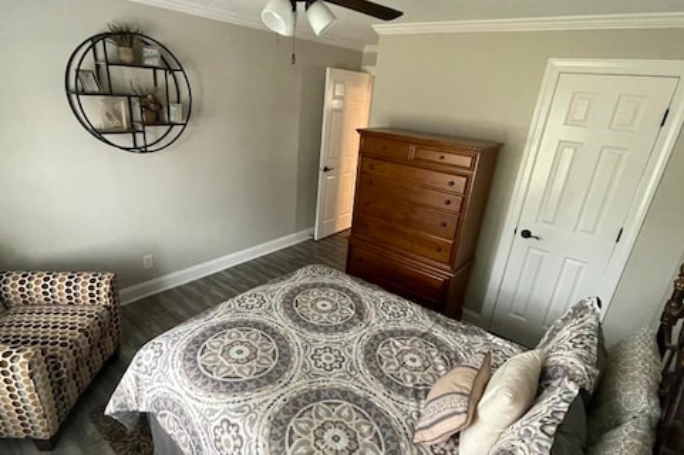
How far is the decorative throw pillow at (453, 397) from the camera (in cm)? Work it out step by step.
Opposite edges: (490, 351), (416, 442)
Physical size ≈ 43.5 cm
Size in pixels = √((490 - 416)² + (442 - 351)²) = 117 px
Focal length ≈ 360 px
Distance from the camera = focal length · physical size / size in pixels = 360 · 43.5 / 117 = 133.8 cm
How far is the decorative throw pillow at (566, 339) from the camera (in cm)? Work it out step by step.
Opposite edges: (590, 297), (590, 394)
Physical size ≈ 36.1 cm
Size in pixels = 394 - 297 = 97 px
Distance from the camera = focal length · physical size / size in pixels = 360 · 36.1 / 97 = 134.0 cm
